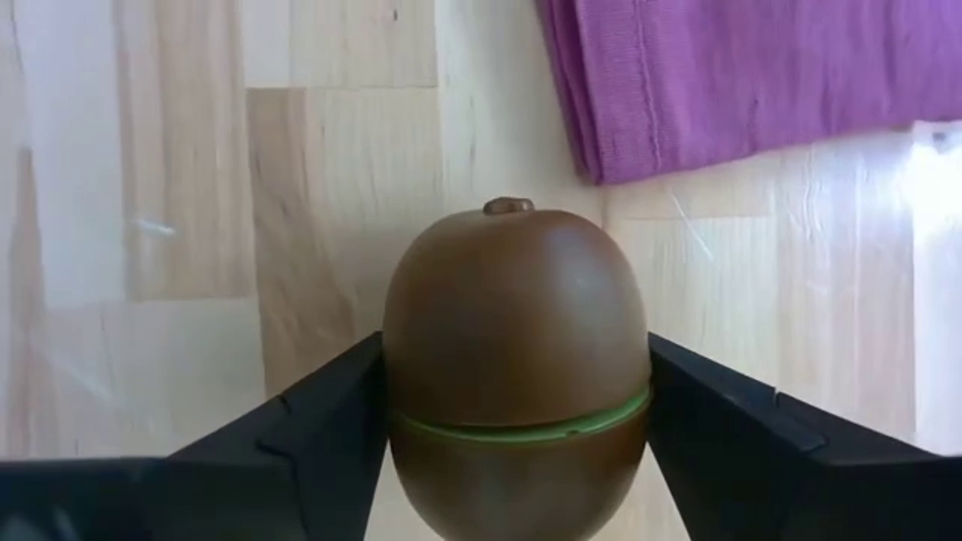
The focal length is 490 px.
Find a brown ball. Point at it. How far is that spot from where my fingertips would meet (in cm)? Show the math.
Where the fingertips would meet: pixel (529, 355), depth ≈ 10.9 cm
Brown ball: pixel (516, 332), depth ≈ 7.7 cm
Ahead = object depth − fingertip depth = 7.7 − 10.9 = -3.2 cm
Right of the fingertips ≈ -0.5 cm
Down from the fingertips ≈ -0.9 cm
Total distance = √(ahead² + right² + down²) = √((-3.2)² + (-0.5)² + (-0.9)²) = 3.4 cm
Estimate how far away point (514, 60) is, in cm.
11.8
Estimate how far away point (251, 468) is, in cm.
4.9
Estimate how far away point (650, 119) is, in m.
0.124
